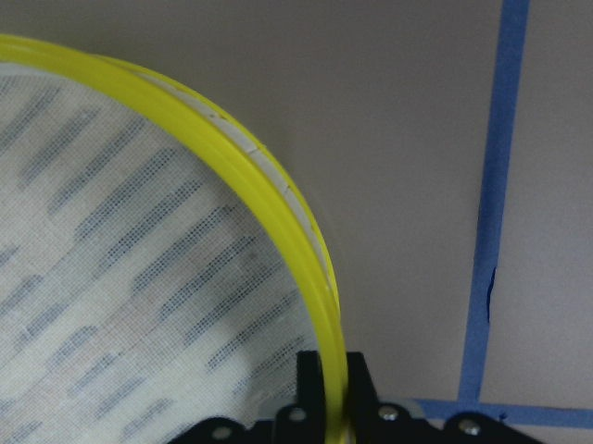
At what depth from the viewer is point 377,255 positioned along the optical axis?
181 millimetres

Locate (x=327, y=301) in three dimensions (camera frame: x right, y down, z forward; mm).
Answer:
(8, 24, 127)

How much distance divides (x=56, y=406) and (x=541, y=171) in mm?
222

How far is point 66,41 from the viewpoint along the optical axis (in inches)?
6.64

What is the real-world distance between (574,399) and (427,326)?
75mm

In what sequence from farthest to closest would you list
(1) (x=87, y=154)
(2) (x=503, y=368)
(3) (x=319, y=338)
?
(2) (x=503, y=368)
(1) (x=87, y=154)
(3) (x=319, y=338)

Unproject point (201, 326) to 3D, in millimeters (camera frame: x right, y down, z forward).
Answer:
(-40, 43, 170)

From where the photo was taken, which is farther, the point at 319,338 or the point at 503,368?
the point at 503,368

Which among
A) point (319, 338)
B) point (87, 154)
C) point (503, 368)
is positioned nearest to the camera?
point (319, 338)

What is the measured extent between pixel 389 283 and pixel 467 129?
71mm

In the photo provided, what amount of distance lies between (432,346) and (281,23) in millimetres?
149

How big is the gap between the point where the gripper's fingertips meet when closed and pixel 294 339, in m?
0.020

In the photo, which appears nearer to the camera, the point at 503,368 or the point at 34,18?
the point at 34,18

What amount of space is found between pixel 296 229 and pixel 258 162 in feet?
0.082

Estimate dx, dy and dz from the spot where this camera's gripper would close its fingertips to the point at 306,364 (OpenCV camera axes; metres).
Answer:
(-0.009, -0.010, -0.014)

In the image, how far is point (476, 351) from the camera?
18.8 centimetres

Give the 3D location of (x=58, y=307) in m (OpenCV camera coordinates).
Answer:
(-0.098, 0.036, 0.172)

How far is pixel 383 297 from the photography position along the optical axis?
18.5 cm

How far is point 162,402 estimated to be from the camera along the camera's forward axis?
0.175 m

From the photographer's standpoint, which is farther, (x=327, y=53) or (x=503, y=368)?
(x=503, y=368)

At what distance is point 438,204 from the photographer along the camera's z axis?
0.176 meters

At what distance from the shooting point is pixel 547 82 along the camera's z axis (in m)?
0.165

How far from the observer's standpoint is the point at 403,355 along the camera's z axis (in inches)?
7.48

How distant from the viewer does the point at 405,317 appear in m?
0.186

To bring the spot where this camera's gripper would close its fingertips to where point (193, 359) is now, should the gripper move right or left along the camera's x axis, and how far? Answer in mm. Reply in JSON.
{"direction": "left", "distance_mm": 55}

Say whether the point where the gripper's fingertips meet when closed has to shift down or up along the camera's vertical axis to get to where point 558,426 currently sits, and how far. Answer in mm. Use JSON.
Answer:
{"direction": "down", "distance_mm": 35}

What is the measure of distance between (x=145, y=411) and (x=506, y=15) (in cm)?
21.1
